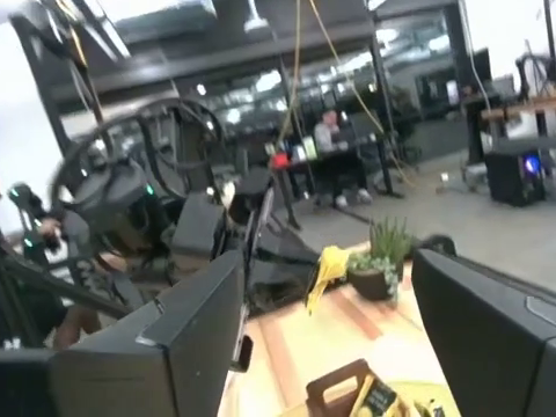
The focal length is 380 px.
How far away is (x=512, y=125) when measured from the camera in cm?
342.4

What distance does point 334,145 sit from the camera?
4321mm

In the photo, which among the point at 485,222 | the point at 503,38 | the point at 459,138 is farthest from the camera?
the point at 459,138

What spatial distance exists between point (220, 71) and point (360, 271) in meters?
4.167

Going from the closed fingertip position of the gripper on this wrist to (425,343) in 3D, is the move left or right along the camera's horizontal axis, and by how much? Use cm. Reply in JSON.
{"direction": "right", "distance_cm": 18.0}

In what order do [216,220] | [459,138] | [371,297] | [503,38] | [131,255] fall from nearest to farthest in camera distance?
[216,220], [131,255], [371,297], [503,38], [459,138]

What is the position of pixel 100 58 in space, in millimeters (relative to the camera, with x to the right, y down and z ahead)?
(-1901, -1610, 4127)

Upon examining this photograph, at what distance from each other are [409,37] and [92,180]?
5.089 meters

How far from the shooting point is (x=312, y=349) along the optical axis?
1.827 feet

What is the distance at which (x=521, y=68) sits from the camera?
11.008 feet

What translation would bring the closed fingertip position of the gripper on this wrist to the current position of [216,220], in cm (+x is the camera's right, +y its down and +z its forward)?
(-6.6, -0.8, 19.7)

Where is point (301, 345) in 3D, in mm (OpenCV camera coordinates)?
(37, 208, 572)

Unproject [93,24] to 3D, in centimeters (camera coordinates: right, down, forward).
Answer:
(-161.4, -160.9, 336.8)

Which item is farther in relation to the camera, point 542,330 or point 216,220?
point 216,220

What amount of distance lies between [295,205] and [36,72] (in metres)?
2.932

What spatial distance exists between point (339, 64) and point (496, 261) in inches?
122.92

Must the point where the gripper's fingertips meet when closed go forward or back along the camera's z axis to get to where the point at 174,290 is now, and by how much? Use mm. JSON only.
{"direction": "back", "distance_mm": 29}

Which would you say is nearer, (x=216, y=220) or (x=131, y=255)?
(x=216, y=220)

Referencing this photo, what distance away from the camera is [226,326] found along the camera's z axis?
0.291 feet

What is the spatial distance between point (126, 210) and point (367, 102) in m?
4.727

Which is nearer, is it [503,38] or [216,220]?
[216,220]

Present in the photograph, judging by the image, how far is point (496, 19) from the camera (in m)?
3.828

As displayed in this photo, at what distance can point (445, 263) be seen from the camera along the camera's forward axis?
0.302ft

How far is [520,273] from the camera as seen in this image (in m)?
2.127

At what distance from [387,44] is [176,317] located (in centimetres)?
515.5

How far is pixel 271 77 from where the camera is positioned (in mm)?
4450

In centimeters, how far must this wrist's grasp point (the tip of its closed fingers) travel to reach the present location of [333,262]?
18.5
